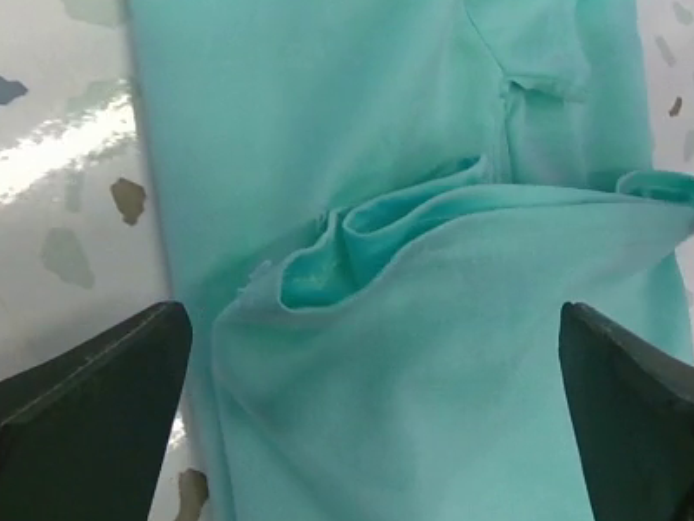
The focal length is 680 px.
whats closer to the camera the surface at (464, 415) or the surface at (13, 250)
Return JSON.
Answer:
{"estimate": "surface at (13, 250)"}
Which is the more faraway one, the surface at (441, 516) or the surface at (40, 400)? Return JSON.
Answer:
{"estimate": "surface at (441, 516)"}
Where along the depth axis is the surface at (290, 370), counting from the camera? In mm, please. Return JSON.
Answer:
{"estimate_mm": 186}
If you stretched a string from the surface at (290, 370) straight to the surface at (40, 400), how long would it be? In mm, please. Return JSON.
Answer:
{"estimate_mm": 95}
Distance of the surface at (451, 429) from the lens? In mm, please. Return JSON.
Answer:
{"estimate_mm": 200}
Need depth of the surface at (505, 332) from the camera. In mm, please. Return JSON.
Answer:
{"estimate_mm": 204}
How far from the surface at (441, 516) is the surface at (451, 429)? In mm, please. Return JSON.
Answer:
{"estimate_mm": 25}
